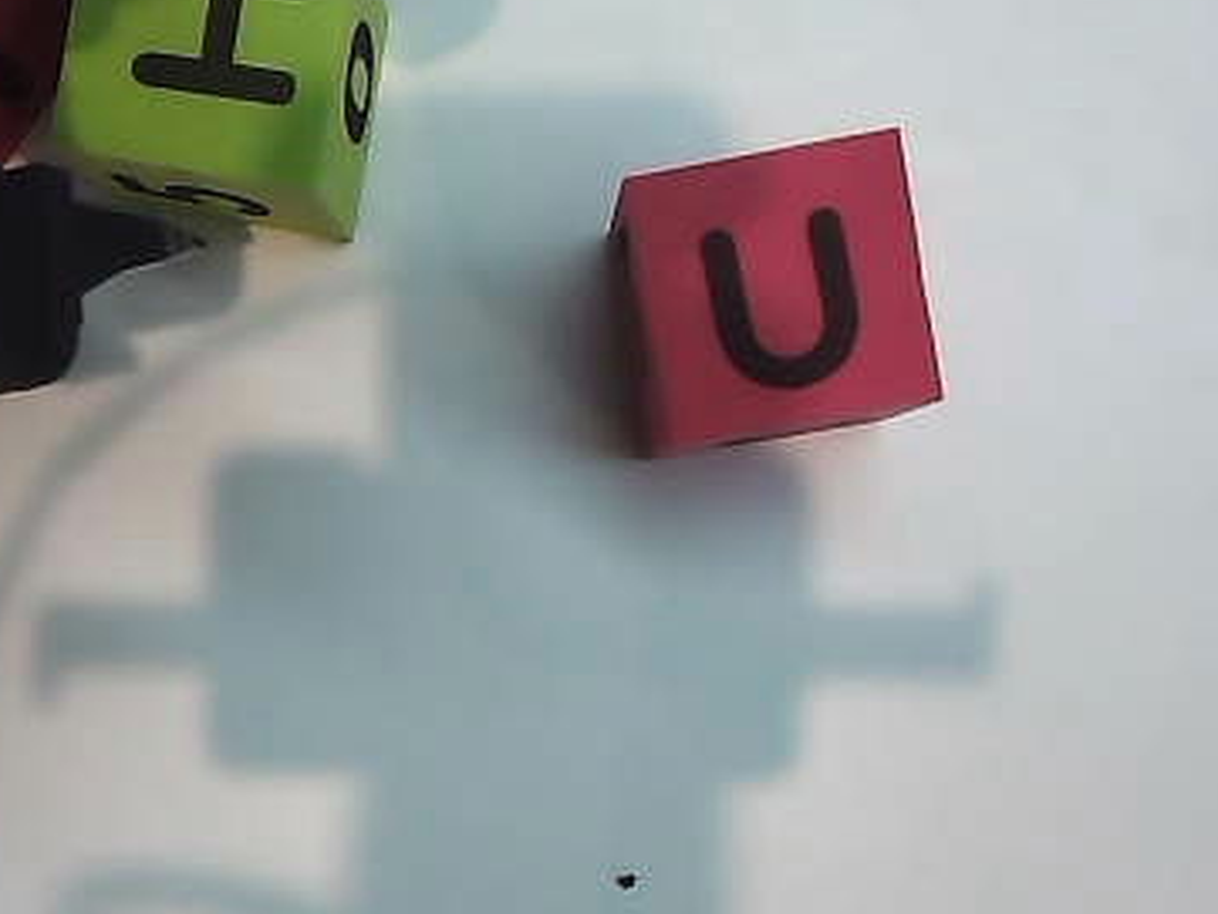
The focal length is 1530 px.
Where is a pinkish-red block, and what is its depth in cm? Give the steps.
Location: (767, 274)
Edges: (634, 318), (920, 268)
Apparent size = sqrt((920 - 634)**2 + (318 - 268)**2) = 290 px
Physical size ~ 5.2 cm
Distance from the camera = focal length * physical size / apparent size = 1530 * 5.2 / 290 = 27.4 cm
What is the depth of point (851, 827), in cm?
32.7
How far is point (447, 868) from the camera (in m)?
0.33
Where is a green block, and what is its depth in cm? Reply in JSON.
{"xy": [214, 89], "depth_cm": 28.5}
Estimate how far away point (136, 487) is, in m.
0.34
